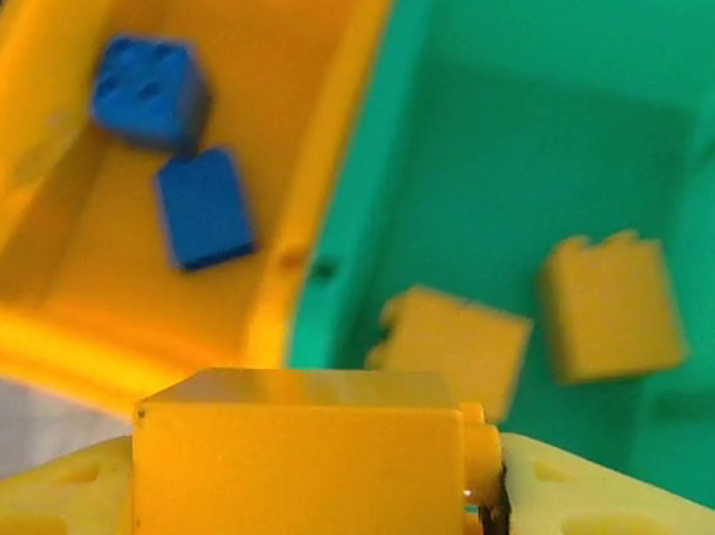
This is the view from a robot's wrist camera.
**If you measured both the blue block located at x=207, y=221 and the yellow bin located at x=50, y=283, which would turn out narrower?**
the blue block

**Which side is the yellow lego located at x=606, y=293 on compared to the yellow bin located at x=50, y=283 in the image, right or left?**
right

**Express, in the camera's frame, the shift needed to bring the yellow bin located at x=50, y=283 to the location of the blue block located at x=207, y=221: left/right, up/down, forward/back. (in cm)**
right: 6.3 centimetres; up: 2.4 centimetres; back: 1.5 centimetres

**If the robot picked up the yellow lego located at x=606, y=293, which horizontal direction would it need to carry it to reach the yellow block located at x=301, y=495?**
left

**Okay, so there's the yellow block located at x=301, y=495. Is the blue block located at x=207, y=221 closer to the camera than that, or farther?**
farther

